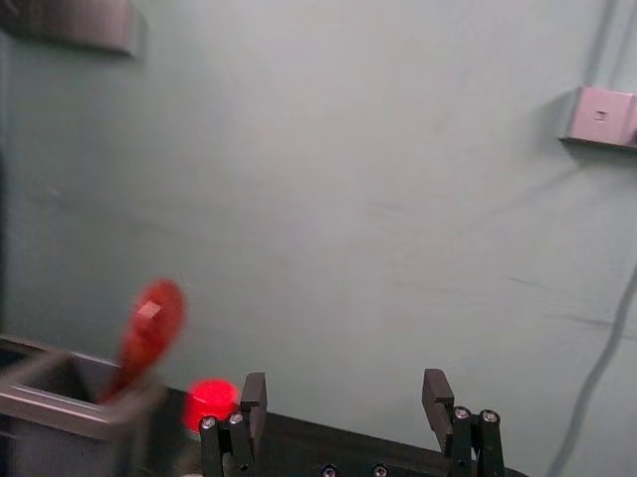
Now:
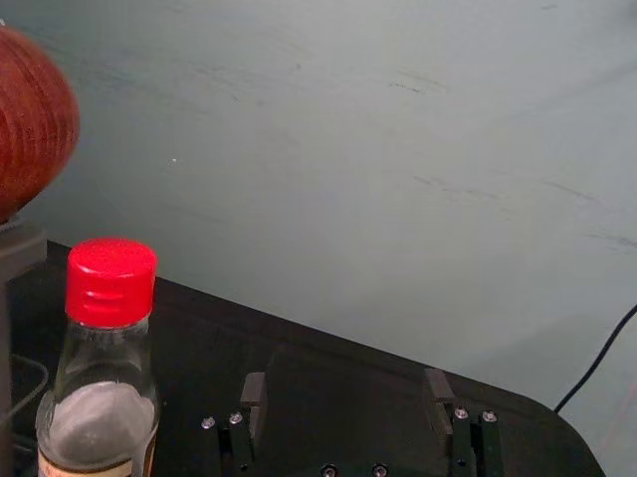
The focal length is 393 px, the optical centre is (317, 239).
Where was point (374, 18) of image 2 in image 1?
[346, 165]
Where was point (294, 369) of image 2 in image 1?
[312, 462]
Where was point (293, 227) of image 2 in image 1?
[296, 333]
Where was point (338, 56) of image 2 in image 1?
[321, 194]
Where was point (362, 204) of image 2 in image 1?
[354, 308]
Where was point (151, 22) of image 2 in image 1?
[172, 180]
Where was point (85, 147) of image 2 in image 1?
[113, 281]
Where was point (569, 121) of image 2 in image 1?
[510, 228]
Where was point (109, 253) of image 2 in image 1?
[210, 390]
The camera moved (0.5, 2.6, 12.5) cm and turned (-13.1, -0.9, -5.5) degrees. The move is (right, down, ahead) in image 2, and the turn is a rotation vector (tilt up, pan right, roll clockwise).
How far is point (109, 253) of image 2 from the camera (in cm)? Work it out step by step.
In image 1: (210, 390)
Lens distortion: small
Corrected for the turn = (210, 390) rotated by (13.1, 0.9, 5.5) degrees = (213, 284)
Parallax in x = 213 - 109 = 104 px
Pixels from centre = 213 - 317 = -104 px
Depth = (focal length · move right - pixels from centre · move ahead) / parallax = (393 · 0.5 - (-104) · 12.5) / 104 = (196.5 - (-1300)) / 104 = 1496.5 / 104 = 14.4 cm
